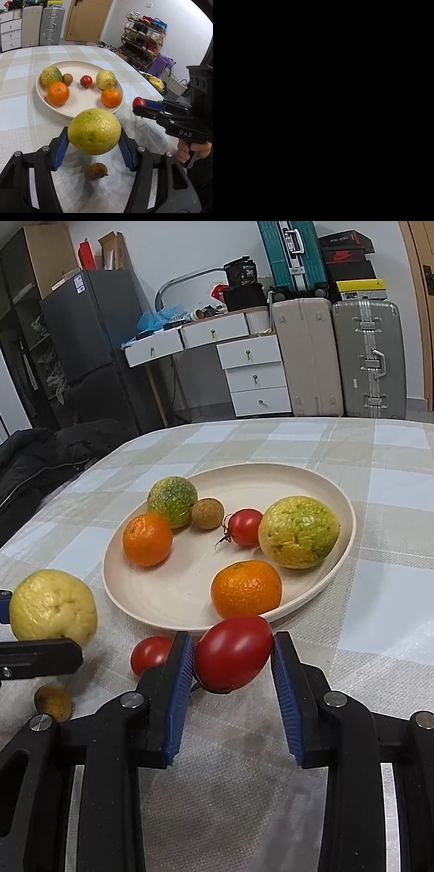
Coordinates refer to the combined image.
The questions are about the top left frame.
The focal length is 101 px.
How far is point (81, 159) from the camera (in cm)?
16.3
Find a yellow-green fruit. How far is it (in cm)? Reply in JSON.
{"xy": [94, 131], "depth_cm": 8.9}
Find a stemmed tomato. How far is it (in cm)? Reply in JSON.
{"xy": [86, 81], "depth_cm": 27.5}
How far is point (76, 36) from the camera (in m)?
2.306
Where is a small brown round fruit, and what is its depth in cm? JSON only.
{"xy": [67, 79], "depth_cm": 25.9}
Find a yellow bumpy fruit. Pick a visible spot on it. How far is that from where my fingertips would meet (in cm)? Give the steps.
Where the fingertips would meet: pixel (93, 128), depth: about 13.1 cm
Yellow bumpy fruit: pixel (105, 79), depth: about 27.1 cm
Ahead = object depth - fingertip depth = 27.1 - 13.1 = 14.0 cm
Right of the fingertips: about 3.4 cm
Down from the fingertips: about -9.7 cm
Straight-line distance = sqrt(ahead^2 + right^2 + down^2) = sqrt(14.0^2 + 3.4^2 + (-9.7)^2) = 17.4 cm
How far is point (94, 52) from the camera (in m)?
0.543
